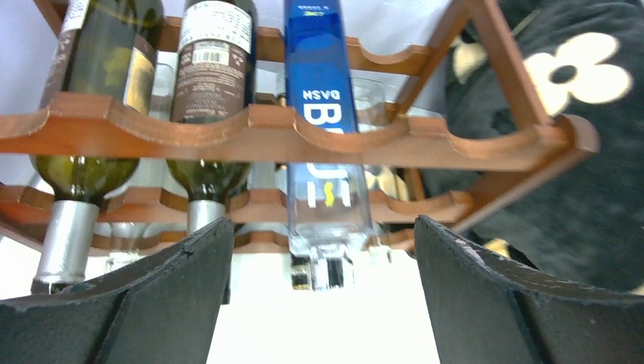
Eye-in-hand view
Q: Starting from the middle of the photo, should the arm slide right or left to avoid the wine rack located at (524, 157)?
A: left
Q: Would moving the gripper left in the camera's view bring it closer to the barcode located at (213, 56)?
A: yes
